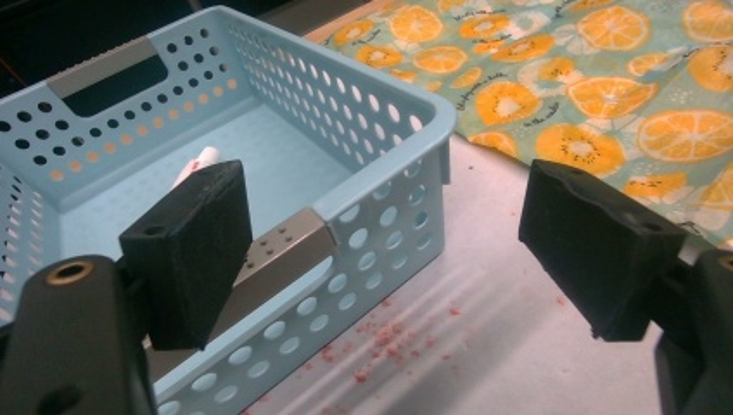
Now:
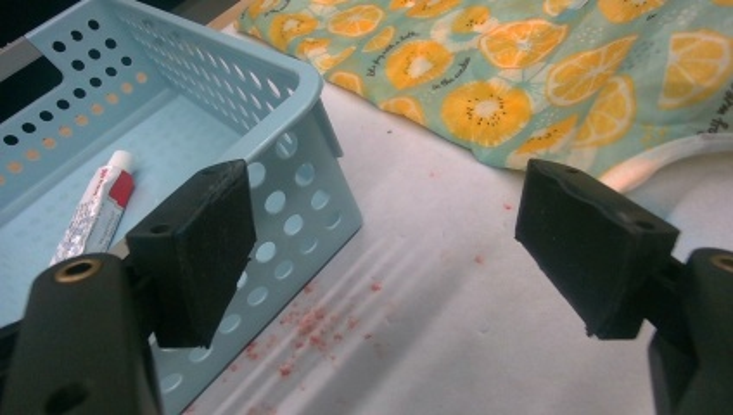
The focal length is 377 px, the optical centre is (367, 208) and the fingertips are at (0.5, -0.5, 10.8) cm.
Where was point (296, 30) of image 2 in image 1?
[382, 61]
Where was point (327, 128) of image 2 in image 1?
[445, 156]
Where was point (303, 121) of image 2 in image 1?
[431, 147]
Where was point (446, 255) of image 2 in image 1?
[527, 291]
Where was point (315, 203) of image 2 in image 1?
[416, 222]
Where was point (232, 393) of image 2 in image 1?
[305, 391]
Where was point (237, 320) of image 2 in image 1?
[325, 321]
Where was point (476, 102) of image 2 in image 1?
[569, 142]
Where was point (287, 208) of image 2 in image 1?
[395, 223]
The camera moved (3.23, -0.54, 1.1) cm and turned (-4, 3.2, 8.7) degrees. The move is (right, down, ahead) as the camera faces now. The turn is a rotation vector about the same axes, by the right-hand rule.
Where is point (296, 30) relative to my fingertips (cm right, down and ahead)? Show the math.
Same point in image 1: (382, 61)
Lens distortion: small
Without the rotation = (382, 61) rotated by (4, -3.2, -8.7) degrees = (336, 31)
Disparity in x = 336 − 296 = 40 px
Pixels from centre = 336 − 367 = -31 px
Depth = (focal length × move right − pixels from centre × move ahead) ÷ disparity = (377 × 3.23 − (-31) × 1.1) ÷ 40 = (1217.71 − (-34.1)) ÷ 40 = 1251.81 ÷ 40 = 31.3 cm
Right of the camera ≈ -5.9 cm
Down from the camera ≈ -14.9 cm
From the fingertips = (right, down, depth) − fingertips = (-5.9, -14.9, 31.3) − (0.5, -0.5, 10.8) = (-6.4, -14.4, 20.5) cm
Between the fingers? no
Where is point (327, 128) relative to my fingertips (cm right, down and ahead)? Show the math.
Same point in image 1: (445, 156)
Lens distortion: small
Without the rotation = (445, 156) rotated by (4, -3.2, -8.7) degrees = (413, 120)
Disparity in x = 413 − 327 = 86 px
Pixels from centre = 413 − 367 = 46 px
Depth = (focal length × move right − pixels from centre × move ahead) ÷ disparity = (377 × 3.23 − 46 × 1.1) ÷ 86 = (1217.71 − 50.6) ÷ 86 = 1167.11 ÷ 86 = 13.6 cm
Right of the camera = (x − centre x) × depth ÷ focal length = (327 − 367) × 13.6 ÷ 377 = -1.4 cm
Down from the camera = (y − centre y) × depth ÷ focal length = (128 − 208) × 13.6 ÷ 377 = -2.9 cm
From the fingertips = (right, down, depth) − fingertips = (-1.4, -2.9, 13.6) − (0.5, -0.5, 10.8) = (-1.9, -2.4, 2.8) cm
Between the fingers? no
